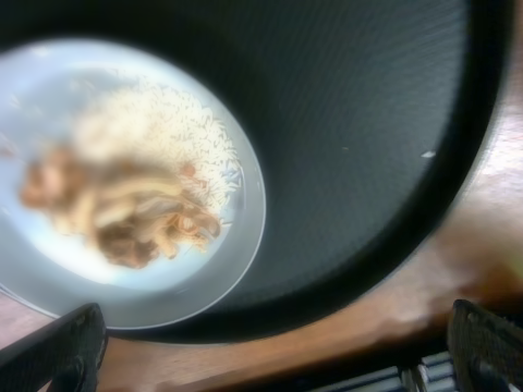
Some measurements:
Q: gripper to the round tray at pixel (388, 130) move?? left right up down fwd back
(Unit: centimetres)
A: 7.1 cm right, then 1.0 cm up, then 15.4 cm forward.
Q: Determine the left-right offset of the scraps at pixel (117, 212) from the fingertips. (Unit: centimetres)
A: 9.4 cm left.
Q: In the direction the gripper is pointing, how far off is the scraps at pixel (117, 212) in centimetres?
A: 10.9 cm.
